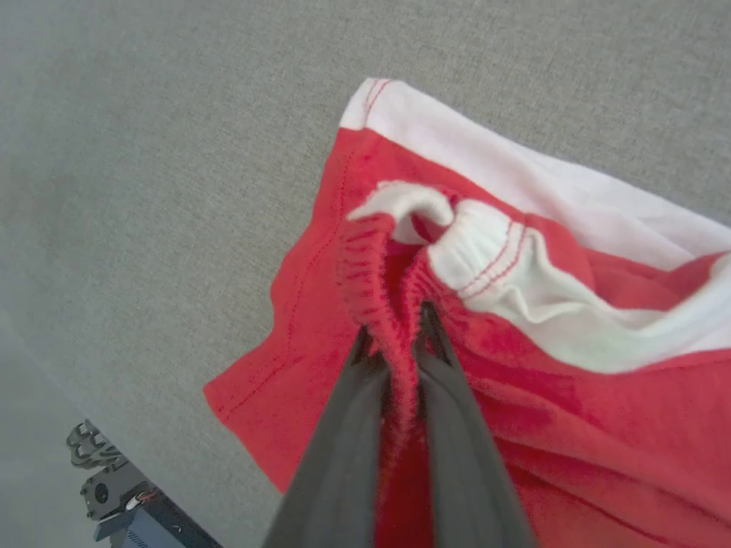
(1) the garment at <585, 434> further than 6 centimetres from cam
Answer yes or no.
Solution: Yes
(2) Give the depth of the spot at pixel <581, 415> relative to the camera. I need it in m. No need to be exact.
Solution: ~0.11 metres
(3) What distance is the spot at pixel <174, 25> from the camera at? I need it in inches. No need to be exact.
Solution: ~9 inches
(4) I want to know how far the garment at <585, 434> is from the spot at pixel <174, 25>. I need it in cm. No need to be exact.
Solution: ~29 centimetres
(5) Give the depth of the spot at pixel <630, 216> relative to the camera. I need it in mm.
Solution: ~122 millimetres
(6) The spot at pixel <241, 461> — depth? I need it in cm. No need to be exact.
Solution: ~19 centimetres
